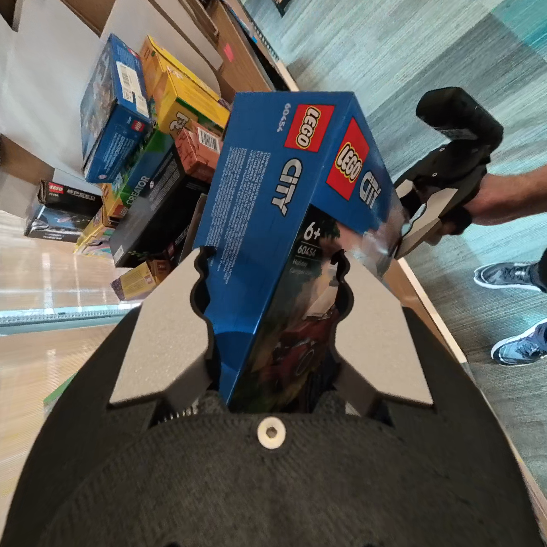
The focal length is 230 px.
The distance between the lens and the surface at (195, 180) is 30.5 cm.
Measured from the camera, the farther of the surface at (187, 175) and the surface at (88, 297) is the surface at (88, 297).
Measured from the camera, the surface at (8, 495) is 40.2 cm away.
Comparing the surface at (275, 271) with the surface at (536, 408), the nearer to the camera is the surface at (275, 271).
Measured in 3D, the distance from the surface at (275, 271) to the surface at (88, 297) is 72.4 cm.
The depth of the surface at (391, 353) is 7.0 cm.
